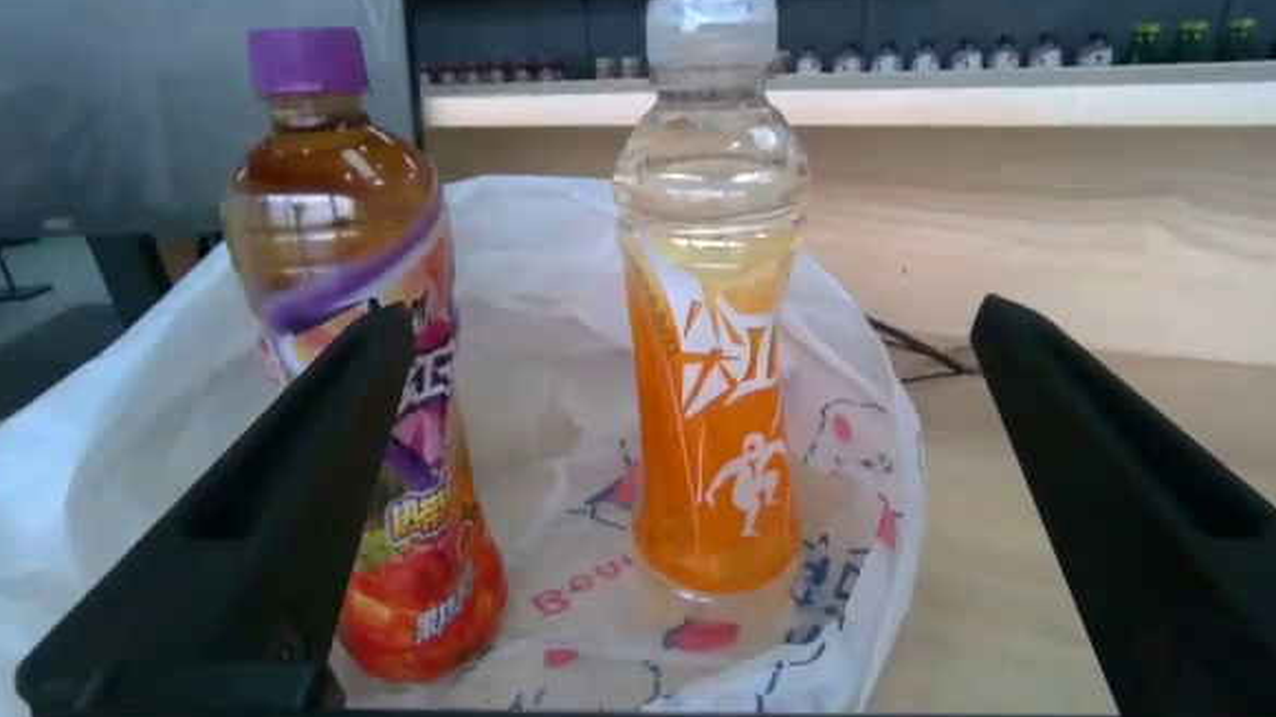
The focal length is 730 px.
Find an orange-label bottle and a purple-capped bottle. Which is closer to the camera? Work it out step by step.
Orange-label bottle: pixel (716, 515), depth ≈ 26.7 cm
Purple-capped bottle: pixel (333, 207), depth ≈ 20.1 cm
Depths: 20.1 < 26.7
Closer to the camera: purple-capped bottle
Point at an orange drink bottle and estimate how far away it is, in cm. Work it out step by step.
Location: (709, 172)
Edge pixels: (625, 278), (788, 278)
Size in pixels = 788 − 625 = 163 px
Actual size ≈ 5.4 cm
Depth = focal length × actual size ÷ size in pixels = 730 × 5.4 ÷ 163 = 24.2 cm
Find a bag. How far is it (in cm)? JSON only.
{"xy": [69, 480], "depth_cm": 19.3}
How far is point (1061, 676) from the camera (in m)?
0.260
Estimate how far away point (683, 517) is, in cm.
27.2
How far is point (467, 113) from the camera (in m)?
0.466
